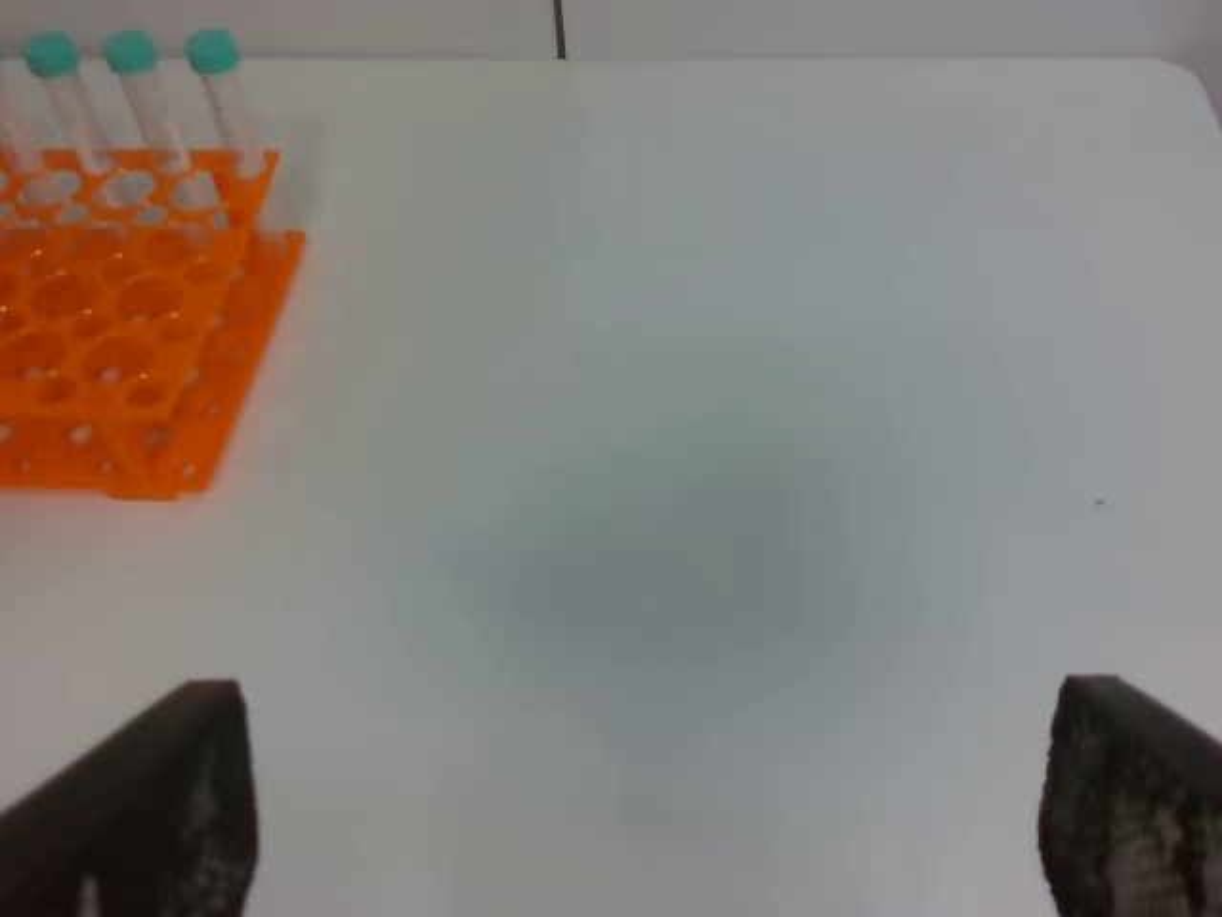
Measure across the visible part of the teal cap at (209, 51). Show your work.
True size ~ 2.1 cm
Edges: (188, 56), (237, 46)
Size in pixels = sqrt((237 - 188)**2 + (56 - 46)**2) = 50 px
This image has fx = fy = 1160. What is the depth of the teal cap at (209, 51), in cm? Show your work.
Distance = focal length * true size / size in pixels = 1160 * 2.1 / 50 = 48.7 cm
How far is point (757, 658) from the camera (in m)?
0.426
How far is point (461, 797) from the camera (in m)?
0.394
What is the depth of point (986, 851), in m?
0.378
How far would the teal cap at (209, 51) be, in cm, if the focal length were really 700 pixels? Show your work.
Distance = focal length * true size / size in pixels = 700 * 2.1 / 50 = 29.4 cm
